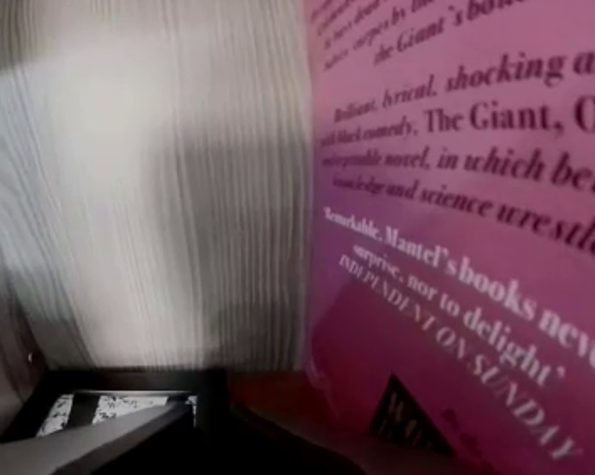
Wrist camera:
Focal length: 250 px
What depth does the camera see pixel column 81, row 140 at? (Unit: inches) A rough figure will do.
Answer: 3 inches from the camera.
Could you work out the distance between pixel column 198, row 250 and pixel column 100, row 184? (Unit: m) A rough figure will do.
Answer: Roughly 0.05 metres in a straight line.
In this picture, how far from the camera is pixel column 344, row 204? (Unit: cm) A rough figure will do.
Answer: Depth: 10 centimetres.
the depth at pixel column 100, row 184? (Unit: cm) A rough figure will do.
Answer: Around 8 centimetres.
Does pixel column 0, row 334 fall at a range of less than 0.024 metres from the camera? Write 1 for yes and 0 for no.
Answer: 0
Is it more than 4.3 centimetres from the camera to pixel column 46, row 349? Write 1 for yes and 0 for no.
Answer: 1
